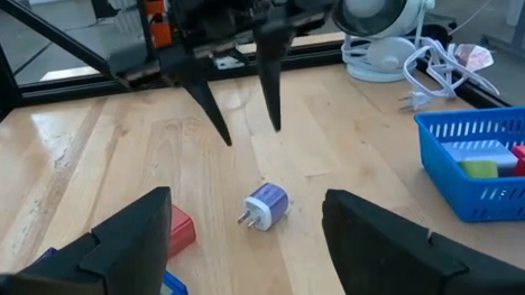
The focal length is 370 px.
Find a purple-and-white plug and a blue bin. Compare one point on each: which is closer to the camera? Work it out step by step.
Purple-and-white plug: pixel (267, 202), depth ≈ 33.4 cm
Blue bin: pixel (518, 197), depth ≈ 29.3 cm
Depths: 29.3 < 33.4
Answer: blue bin
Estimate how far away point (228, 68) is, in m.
0.664
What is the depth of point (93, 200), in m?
0.418
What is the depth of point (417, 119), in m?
0.370
